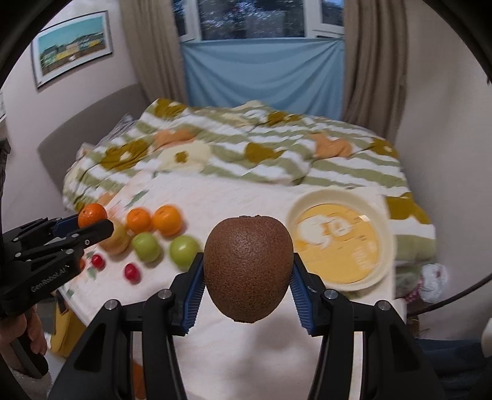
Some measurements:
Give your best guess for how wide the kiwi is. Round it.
0.05 m
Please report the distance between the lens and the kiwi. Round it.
0.09 m
